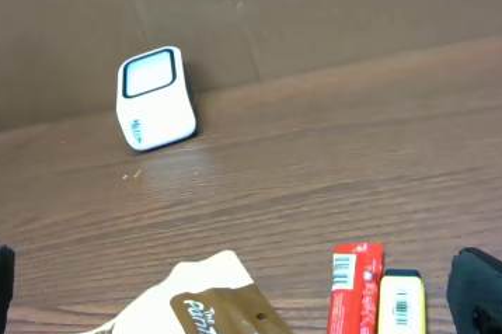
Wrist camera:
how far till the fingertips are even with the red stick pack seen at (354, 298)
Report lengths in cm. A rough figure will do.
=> 13 centimetres in the pointing direction.
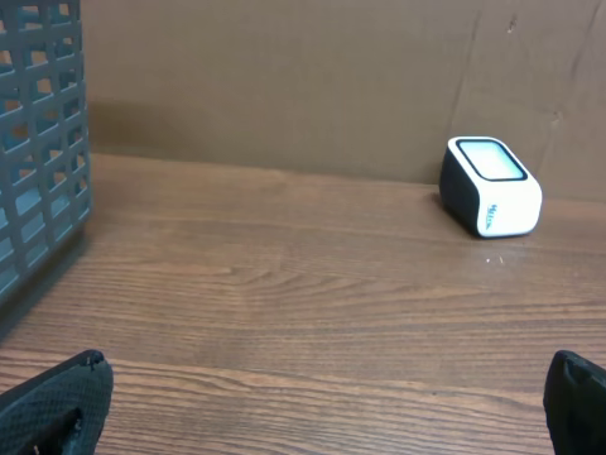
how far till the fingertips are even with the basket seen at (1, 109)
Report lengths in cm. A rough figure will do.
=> 20 centimetres in the pointing direction.
